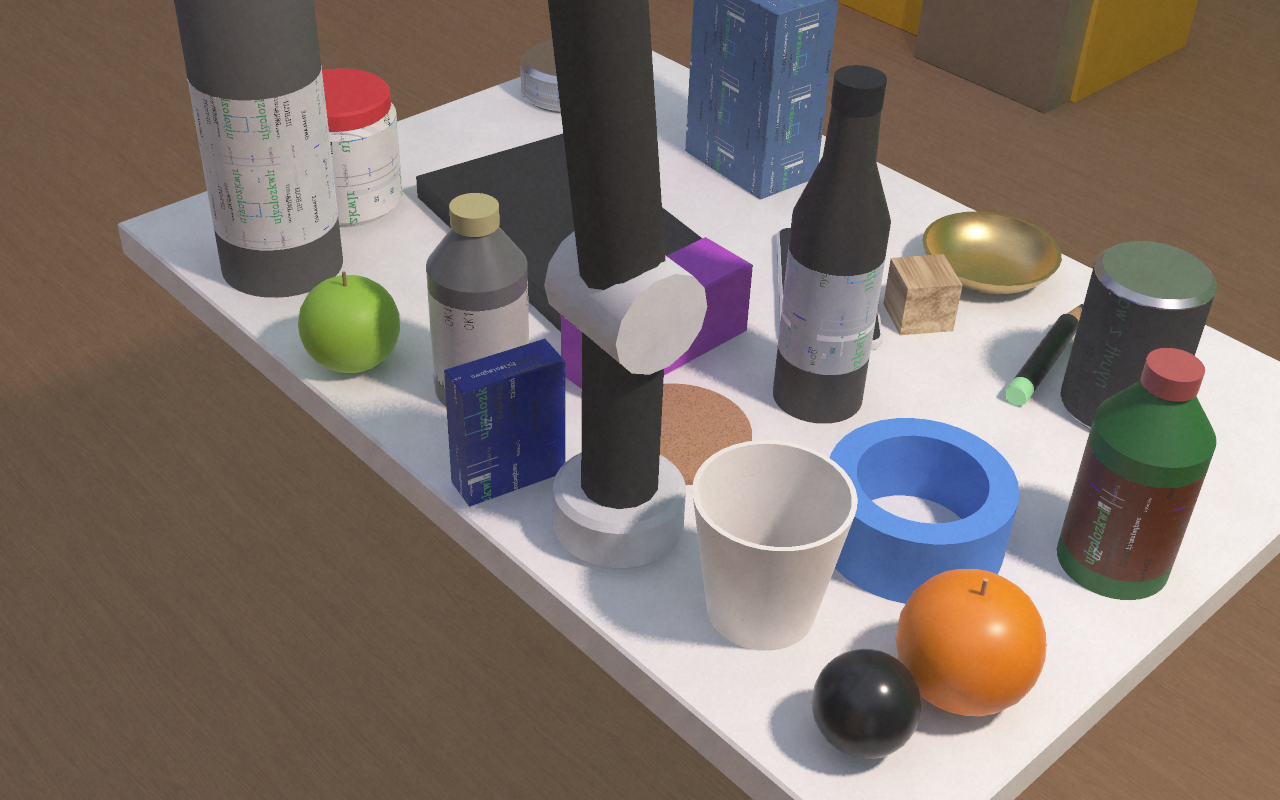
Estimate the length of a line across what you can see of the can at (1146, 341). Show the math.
Actual size ≈ 7.2 cm
Edges: (1078, 323), (1194, 354)
Size in the image = √((1194 - 1078)² + (354 - 323)²) = 120 px
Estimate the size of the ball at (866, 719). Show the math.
Actual size ≈ 5.3 cm
Edges: (866, 649), (866, 758)
Size in the image = 758 - 649 = 109 px
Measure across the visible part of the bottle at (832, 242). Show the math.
Actual size ≈ 5.8 cm
Edges: (790, 238), (886, 249)
Size in the image = √((886 - 790)² + (249 - 238)²) = 97 px
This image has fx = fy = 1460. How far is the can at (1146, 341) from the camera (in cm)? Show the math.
Distance = focal length × actual size / size in the image = 1460 × 7.2 / 120 = 87.6 cm
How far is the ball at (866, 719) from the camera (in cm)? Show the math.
Distance = focal length × actual size / size in the image = 1460 × 5.3 / 109 = 71.0 cm
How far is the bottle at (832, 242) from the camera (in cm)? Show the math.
Distance = focal length × actual size / size in the image = 1460 × 5.8 / 97 = 87.3 cm
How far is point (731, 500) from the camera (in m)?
0.81
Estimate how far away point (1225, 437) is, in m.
0.95
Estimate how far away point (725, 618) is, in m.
0.79
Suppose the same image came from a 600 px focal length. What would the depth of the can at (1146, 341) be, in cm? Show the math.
Distance = focal length × actual size / size in the image = 600 × 7.2 / 120 = 36.0 cm
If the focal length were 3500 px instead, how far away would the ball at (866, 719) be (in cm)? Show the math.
Distance = focal length × actual size / size in the image = 3500 × 5.3 / 109 = 170.2 cm
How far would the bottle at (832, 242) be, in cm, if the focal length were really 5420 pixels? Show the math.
Distance = focal length × actual size / size in the image = 5420 × 5.8 / 97 = 324.1 cm
